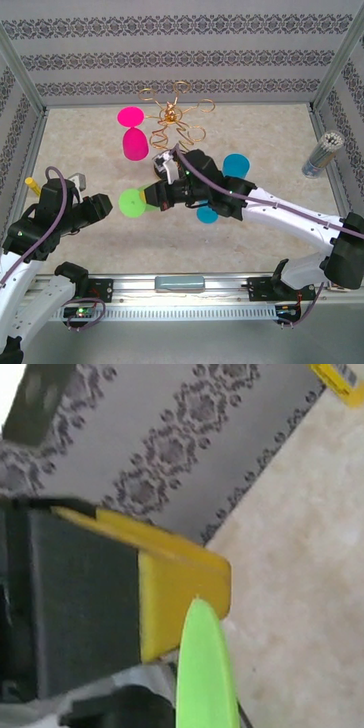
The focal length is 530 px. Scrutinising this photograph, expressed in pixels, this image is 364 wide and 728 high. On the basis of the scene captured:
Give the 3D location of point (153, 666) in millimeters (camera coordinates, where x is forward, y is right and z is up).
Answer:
(593, -31, -135)

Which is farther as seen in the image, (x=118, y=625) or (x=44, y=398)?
(x=44, y=398)

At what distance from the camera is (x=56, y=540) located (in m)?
0.165

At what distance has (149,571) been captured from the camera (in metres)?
0.164

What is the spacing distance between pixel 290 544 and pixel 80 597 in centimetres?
36.8

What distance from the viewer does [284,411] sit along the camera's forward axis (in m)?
0.650

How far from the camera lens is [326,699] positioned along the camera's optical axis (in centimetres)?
39.7

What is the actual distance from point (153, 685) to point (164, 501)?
221 millimetres

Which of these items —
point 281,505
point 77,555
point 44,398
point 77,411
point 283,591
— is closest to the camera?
point 77,555

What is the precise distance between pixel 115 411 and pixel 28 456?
0.103 metres

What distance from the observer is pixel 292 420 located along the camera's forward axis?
25.98 inches

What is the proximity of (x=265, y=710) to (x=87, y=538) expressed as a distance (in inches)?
12.84

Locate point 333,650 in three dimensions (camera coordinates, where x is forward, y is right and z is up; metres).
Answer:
(0.413, 0.121, -0.083)

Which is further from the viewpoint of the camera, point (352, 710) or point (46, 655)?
point (352, 710)

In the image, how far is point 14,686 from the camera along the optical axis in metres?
0.176

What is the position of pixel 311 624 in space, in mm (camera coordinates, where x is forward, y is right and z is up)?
(442, 110, -67)

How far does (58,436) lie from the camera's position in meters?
0.586

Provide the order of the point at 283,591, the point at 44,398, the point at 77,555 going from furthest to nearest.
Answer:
1. the point at 283,591
2. the point at 44,398
3. the point at 77,555

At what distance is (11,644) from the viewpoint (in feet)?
0.586

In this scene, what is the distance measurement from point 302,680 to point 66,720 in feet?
0.613

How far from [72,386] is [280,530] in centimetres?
25.7

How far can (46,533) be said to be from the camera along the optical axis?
0.540ft
